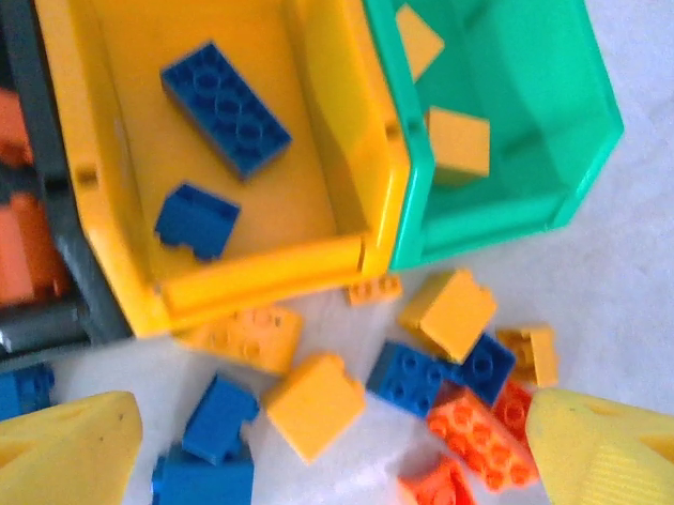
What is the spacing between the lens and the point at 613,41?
0.33 metres

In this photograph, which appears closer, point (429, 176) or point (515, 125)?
point (429, 176)

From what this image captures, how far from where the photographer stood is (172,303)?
0.568 feet

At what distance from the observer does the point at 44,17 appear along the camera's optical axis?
0.14 meters

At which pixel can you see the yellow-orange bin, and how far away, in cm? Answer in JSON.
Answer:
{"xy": [261, 269], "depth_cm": 18.2}

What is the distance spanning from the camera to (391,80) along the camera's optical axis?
0.568 ft

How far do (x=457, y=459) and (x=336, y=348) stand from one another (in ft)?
0.33

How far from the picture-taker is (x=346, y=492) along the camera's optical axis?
0.743ft

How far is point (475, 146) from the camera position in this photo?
0.23 meters

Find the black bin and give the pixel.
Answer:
(58, 262)

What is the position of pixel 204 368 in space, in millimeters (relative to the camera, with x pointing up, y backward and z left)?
(-60, -214, 68)

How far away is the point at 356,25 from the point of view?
17.3 cm

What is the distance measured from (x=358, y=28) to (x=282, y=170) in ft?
0.28

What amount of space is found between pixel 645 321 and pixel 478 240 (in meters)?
0.17

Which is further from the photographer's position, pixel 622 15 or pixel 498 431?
pixel 622 15

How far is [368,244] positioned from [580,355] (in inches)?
7.33

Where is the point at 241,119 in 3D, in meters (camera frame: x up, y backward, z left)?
(0.066, -0.208, 0.048)

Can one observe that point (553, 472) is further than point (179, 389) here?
No

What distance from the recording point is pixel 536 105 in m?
0.24
